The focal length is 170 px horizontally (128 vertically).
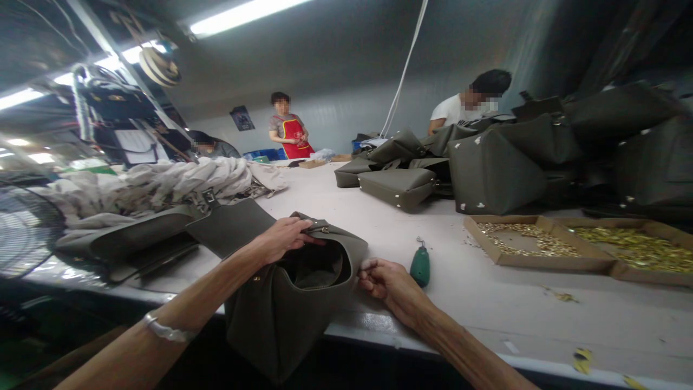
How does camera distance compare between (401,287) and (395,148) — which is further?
(395,148)

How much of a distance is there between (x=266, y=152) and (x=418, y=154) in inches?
168.36

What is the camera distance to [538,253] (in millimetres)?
331

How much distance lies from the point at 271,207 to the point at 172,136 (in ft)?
2.812

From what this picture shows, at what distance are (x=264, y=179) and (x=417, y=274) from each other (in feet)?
2.656

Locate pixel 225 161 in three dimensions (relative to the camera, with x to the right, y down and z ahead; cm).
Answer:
(-50.8, -20.6, 77.2)

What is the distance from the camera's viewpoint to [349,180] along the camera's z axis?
752 millimetres

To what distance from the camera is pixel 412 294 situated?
22.7 centimetres

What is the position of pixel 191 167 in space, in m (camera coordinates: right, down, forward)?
(-0.582, -0.144, 0.677)

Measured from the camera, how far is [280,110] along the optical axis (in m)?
2.000

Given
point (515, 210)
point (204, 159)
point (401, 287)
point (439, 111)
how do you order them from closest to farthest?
1. point (401, 287)
2. point (515, 210)
3. point (204, 159)
4. point (439, 111)

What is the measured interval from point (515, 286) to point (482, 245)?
10.8cm

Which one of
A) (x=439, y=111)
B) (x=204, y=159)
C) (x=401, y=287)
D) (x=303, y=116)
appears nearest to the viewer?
(x=401, y=287)

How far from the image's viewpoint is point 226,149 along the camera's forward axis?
6.951 feet

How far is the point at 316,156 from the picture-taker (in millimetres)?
1475

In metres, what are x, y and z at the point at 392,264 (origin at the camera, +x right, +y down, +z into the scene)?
(0.092, 0.156, 0.292)

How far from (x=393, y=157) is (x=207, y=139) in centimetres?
206.0

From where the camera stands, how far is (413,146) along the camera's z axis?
72.7 centimetres

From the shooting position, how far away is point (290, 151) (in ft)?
6.581

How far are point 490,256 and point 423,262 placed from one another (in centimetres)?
13.8

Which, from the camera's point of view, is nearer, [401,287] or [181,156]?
[401,287]

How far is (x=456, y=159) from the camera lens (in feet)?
1.619

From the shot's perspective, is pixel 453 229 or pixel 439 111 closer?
pixel 453 229
